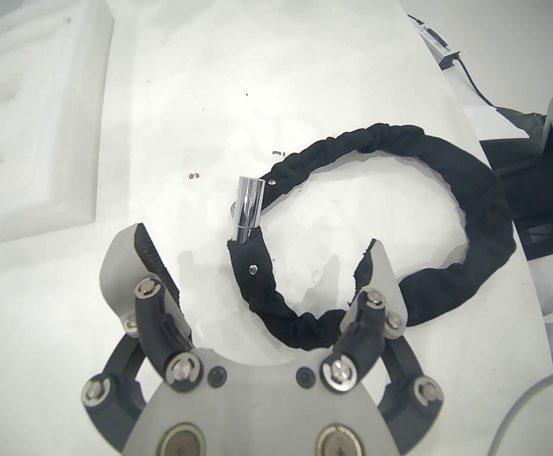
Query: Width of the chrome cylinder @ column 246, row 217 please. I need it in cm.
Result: 1.8 cm
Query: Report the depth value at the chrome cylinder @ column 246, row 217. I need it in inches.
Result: 5.5 in
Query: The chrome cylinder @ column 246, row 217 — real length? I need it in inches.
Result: 1.7 in
